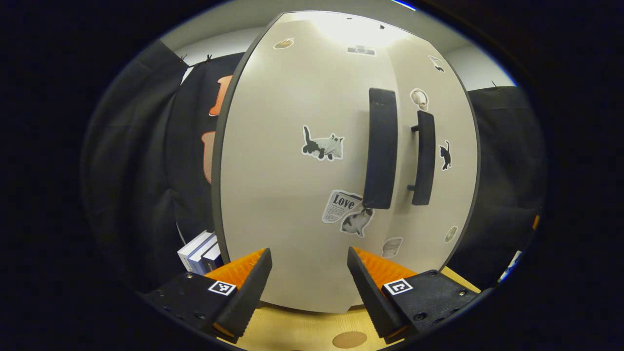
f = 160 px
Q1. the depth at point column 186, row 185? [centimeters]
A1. Approx. 63.4 cm.

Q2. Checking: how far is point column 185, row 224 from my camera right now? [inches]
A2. Approx. 24.7 in.

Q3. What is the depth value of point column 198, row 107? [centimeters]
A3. Approx. 59.8 cm.

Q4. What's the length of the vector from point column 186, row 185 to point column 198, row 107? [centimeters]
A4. Approx. 48.5 cm.

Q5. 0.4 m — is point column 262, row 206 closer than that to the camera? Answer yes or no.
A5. Yes.

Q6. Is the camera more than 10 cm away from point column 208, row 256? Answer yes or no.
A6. Yes.

